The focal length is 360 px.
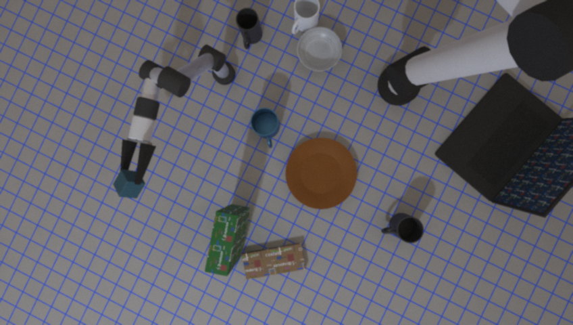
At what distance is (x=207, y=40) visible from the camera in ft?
3.886

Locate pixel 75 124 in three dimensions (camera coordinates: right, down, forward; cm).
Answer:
(-71.0, -12.8, 119.6)

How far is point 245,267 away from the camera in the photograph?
1139mm

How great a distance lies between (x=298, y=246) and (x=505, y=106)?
0.790m

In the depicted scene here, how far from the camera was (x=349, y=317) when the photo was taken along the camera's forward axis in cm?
114.2

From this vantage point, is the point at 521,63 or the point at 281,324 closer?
the point at 521,63

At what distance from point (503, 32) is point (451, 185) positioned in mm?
672

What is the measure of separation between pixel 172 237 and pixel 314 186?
0.496 metres

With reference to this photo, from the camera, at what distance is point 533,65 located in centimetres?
49.5

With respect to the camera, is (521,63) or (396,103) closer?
(521,63)

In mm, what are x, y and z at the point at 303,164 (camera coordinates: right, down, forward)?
(56, 8, 1157)

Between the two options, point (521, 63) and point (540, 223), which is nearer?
point (521, 63)

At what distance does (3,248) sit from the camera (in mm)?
1196

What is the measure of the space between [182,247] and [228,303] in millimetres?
235

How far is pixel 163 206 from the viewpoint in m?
1.177

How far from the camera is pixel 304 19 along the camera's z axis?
107.9cm

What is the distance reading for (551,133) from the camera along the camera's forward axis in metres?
1.113

